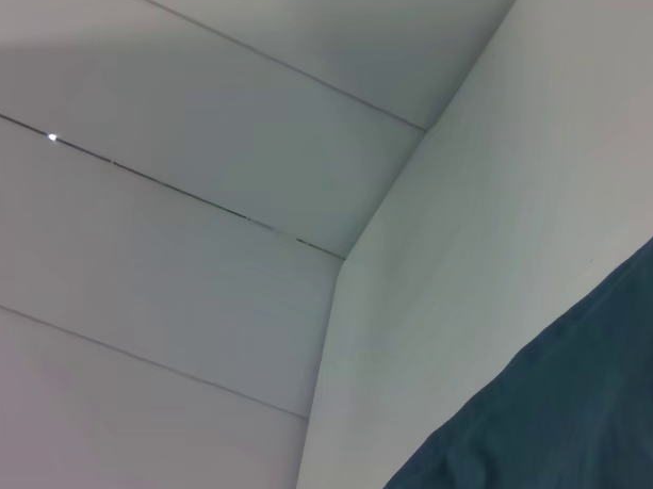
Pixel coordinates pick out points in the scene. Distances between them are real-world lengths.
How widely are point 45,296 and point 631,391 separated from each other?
975mm

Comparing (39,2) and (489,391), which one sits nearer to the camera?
(489,391)

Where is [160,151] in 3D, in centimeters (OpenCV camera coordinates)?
(-32.8, -18.3, 128.2)

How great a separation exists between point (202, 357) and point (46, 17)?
2.124 ft

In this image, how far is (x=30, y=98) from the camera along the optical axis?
49.30 inches

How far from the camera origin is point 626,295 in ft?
1.369

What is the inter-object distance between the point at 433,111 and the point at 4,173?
31.64 inches

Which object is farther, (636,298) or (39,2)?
(39,2)

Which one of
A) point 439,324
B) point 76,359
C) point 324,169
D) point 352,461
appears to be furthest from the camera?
point 324,169

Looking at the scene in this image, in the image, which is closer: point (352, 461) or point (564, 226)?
point (564, 226)

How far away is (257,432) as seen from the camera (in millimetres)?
1075

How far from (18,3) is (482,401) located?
1031 millimetres

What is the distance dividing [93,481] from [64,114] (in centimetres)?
69.6

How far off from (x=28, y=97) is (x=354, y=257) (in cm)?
69.9

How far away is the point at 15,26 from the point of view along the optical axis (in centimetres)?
115.1

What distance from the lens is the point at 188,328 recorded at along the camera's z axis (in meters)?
1.154

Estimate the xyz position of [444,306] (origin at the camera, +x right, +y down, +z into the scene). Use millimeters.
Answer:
(131, 69, 716)

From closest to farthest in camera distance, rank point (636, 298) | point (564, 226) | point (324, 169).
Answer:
point (636, 298) → point (564, 226) → point (324, 169)

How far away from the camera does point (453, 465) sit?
552 mm

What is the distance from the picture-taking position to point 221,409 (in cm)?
107.8

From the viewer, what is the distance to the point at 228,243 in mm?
1308

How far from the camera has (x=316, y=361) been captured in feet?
3.940

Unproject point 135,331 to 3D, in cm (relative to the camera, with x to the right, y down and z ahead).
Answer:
(-32.8, 15.0, 111.7)
